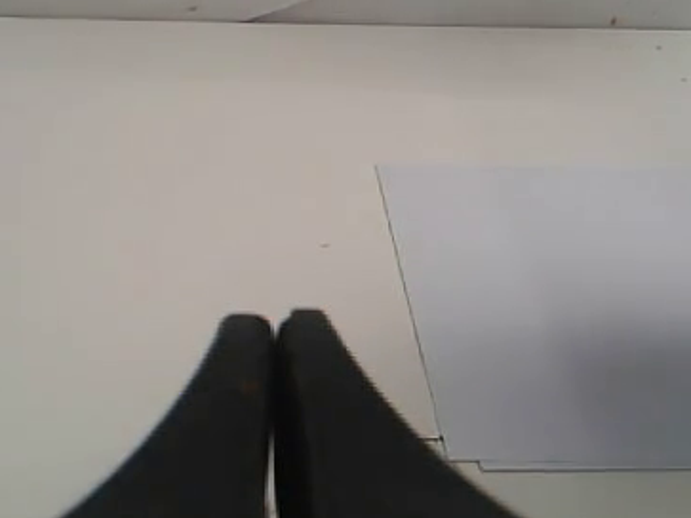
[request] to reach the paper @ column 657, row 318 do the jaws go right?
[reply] Yep
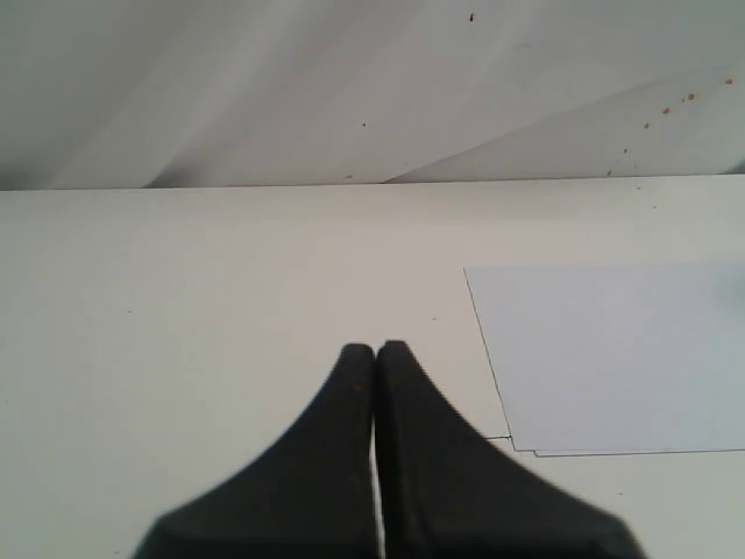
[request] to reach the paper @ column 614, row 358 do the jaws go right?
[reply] Yep
